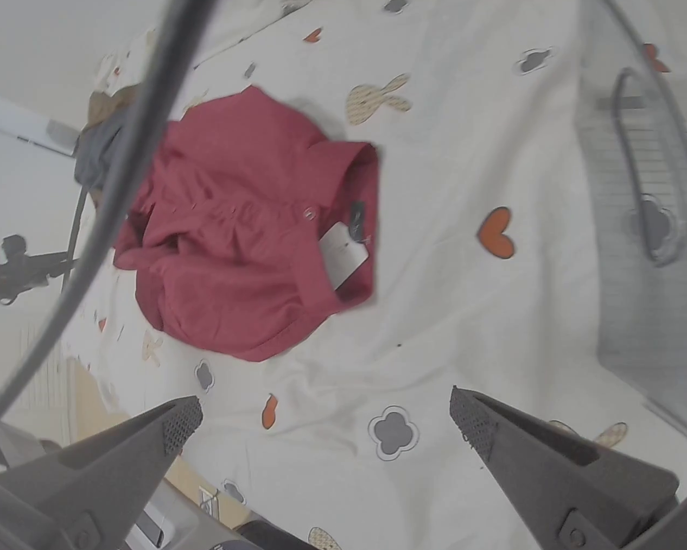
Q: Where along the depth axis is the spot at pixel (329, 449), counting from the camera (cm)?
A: Around 25.4 cm
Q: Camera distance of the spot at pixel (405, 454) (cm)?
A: Around 22.1 cm
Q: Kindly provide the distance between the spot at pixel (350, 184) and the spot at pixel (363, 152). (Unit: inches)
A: Around 1.4 in
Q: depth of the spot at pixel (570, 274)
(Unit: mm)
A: Around 182 mm
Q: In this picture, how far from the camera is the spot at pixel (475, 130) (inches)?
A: Around 9.1 in
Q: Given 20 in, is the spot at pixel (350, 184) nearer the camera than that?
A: Yes
